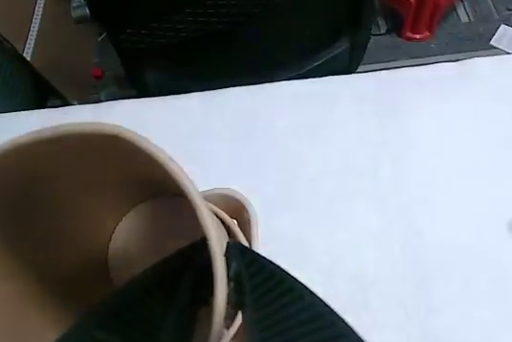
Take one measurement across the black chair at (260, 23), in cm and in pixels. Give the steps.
Real size ≈ 42.8 cm
Edge pixels: (100, 23), (371, 23)
Size in pixels = 371 - 100 = 271 px
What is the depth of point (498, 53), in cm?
122.0
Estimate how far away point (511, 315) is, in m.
0.293
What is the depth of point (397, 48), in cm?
127.3
